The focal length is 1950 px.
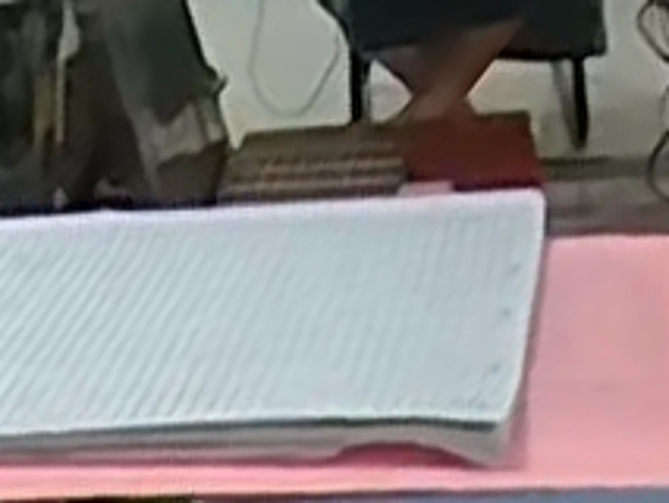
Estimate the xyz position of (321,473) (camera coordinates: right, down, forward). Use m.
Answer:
(-0.004, 0.074, 0.656)

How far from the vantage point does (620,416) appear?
68.7cm

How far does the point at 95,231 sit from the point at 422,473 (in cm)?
27.0

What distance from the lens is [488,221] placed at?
822 millimetres

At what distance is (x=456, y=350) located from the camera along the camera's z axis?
73.9 cm

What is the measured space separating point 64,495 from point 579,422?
0.590ft

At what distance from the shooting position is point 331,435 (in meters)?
0.671

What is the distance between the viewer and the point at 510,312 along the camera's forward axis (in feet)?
2.476

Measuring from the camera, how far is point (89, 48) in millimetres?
2378

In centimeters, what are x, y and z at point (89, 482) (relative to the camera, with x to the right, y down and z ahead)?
(-8.4, 7.9, 66.5)

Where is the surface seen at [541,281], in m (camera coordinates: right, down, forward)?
(0.083, 0.012, 0.788)

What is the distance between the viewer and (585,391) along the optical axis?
0.705 m

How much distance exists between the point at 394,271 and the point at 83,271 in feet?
0.476

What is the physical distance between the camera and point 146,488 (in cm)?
65.7

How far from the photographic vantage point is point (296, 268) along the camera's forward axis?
811 millimetres
